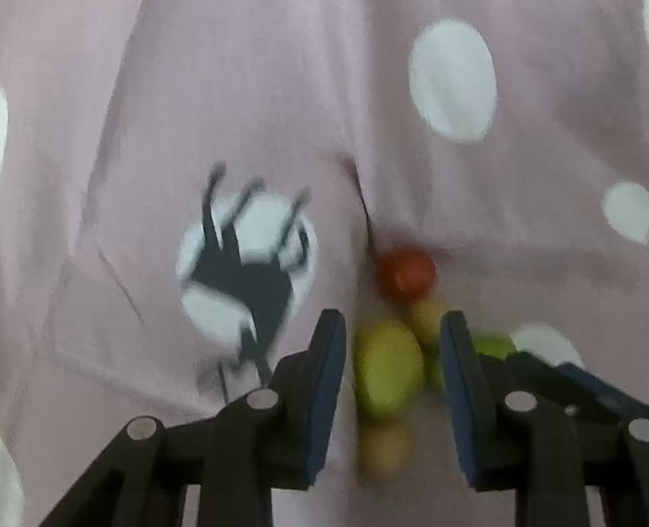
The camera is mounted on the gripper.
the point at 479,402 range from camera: 3.2 inches.
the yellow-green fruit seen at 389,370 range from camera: 6.4 inches.
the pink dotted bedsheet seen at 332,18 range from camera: 6.4 inches.
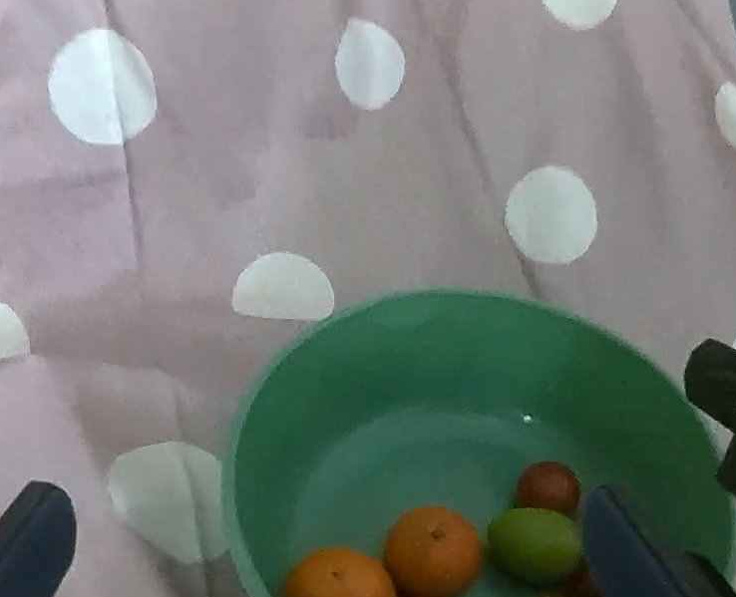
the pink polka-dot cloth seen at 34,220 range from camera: 13.0 inches.
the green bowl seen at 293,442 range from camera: 10.4 inches.
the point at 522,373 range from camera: 12.1 inches.
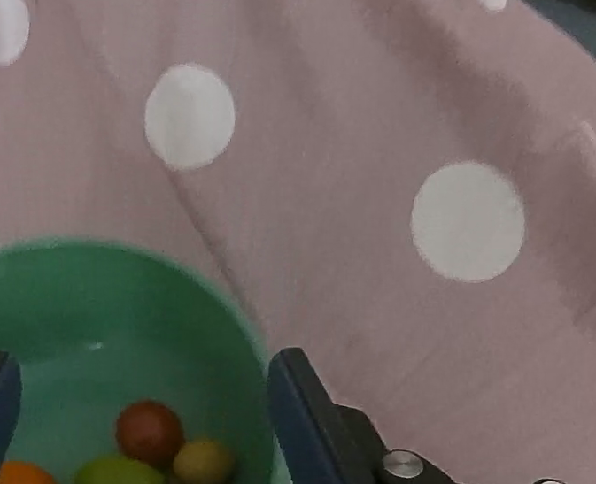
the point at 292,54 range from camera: 13.4 inches.
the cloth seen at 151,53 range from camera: 13.9 inches.
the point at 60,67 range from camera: 14.2 inches.
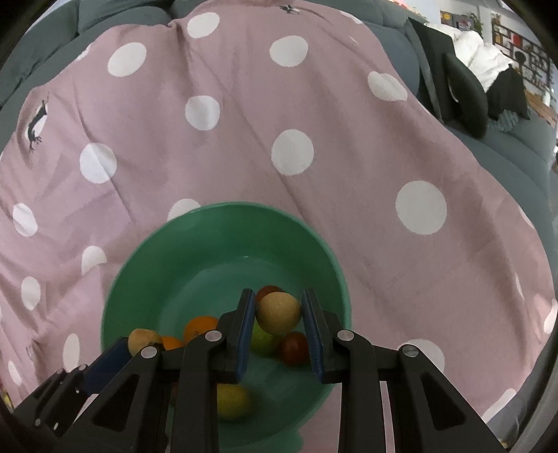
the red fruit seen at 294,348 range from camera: 6.0 inches.
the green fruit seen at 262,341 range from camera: 6.2 inches.
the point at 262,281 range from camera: 8.6 inches.
